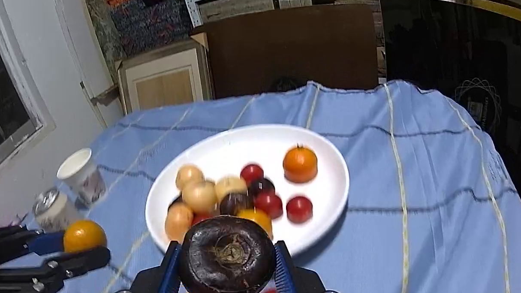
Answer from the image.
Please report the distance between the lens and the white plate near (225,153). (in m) 0.419
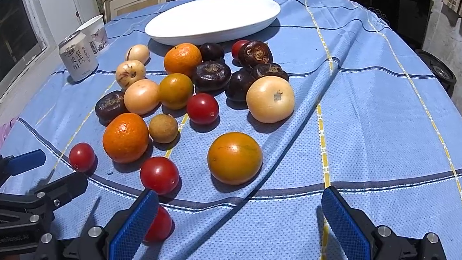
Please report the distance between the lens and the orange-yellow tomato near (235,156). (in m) 0.127
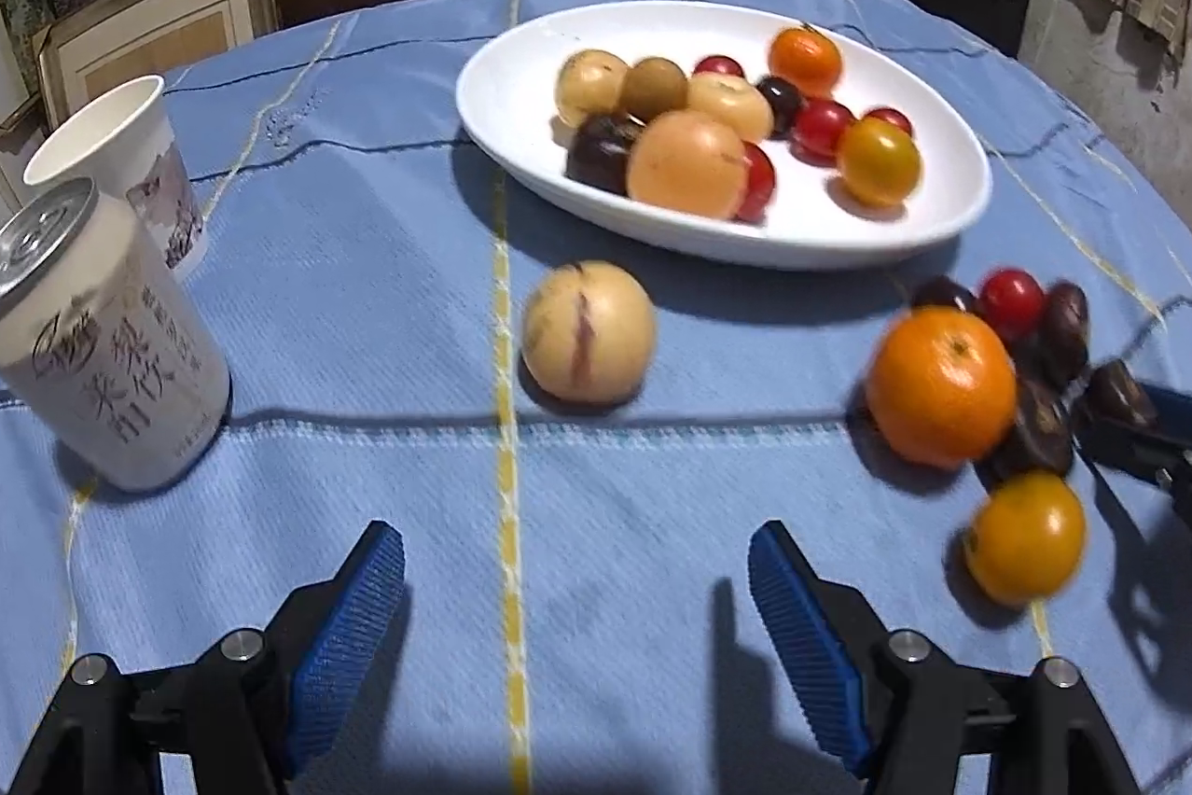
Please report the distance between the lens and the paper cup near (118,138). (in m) 0.147
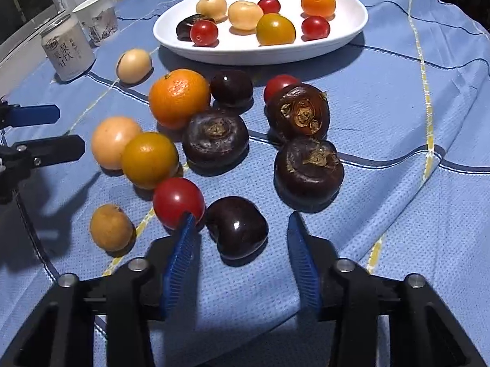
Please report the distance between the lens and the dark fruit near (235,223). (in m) 0.113
